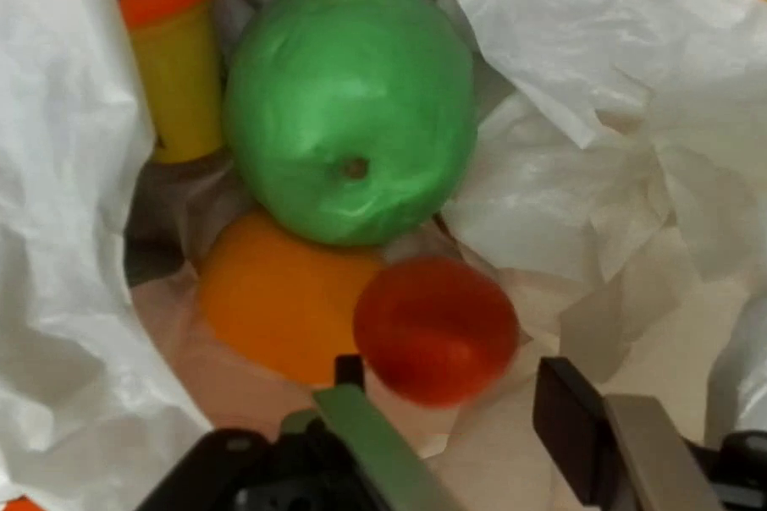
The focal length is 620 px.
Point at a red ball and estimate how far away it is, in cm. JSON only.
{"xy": [433, 318], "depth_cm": 16.3}
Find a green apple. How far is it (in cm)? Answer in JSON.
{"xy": [350, 125], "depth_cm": 16.7}
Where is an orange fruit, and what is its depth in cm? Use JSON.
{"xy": [283, 282], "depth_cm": 21.3}
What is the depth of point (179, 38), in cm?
17.8
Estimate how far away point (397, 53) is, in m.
0.162
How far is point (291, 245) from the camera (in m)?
0.212
